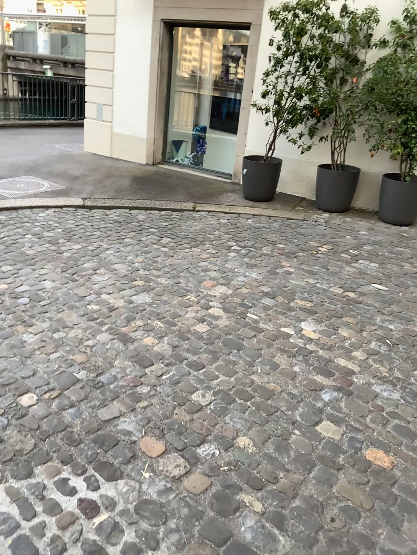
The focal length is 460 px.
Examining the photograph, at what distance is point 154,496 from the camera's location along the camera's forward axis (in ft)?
5.71

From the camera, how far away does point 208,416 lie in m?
2.19

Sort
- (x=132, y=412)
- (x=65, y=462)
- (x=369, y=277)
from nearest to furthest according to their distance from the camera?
(x=65, y=462) → (x=132, y=412) → (x=369, y=277)

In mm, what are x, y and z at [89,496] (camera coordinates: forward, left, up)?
(1727, 448, -823)

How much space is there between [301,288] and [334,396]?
54.7 inches

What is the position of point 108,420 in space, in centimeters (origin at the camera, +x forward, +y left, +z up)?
(212, 46, -66)

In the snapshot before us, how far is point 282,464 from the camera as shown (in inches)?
76.3

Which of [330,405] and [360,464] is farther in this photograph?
[330,405]

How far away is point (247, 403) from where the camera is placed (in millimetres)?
2299

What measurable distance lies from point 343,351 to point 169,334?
3.49 ft

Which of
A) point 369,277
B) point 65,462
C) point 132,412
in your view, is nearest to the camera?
point 65,462

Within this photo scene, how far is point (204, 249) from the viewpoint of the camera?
4.37 m

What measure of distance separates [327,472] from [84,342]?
152 centimetres

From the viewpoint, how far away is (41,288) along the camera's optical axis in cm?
340

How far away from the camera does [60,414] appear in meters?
2.14

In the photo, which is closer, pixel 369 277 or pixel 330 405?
pixel 330 405

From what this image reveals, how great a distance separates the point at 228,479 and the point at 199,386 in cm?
62

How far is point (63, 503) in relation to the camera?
5.55 feet

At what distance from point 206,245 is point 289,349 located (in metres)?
1.92

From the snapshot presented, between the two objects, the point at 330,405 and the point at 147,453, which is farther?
the point at 330,405

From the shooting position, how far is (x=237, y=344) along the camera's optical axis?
281 centimetres

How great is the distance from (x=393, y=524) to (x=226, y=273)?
241 centimetres

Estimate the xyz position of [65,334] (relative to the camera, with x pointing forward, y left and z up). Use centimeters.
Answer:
(280, 87, -35)
